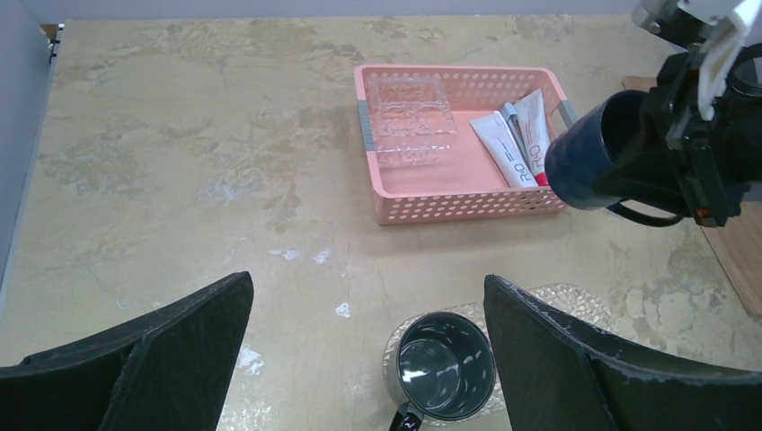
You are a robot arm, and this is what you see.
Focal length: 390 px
(1) Left of the end effector or right of it, where's the dark mug located at (440, 376)?
Solution: right
(2) Compute the depth of the dark mug located at (440, 376) in camera coordinates. I need it in cm.
Solution: 40.4 centimeters
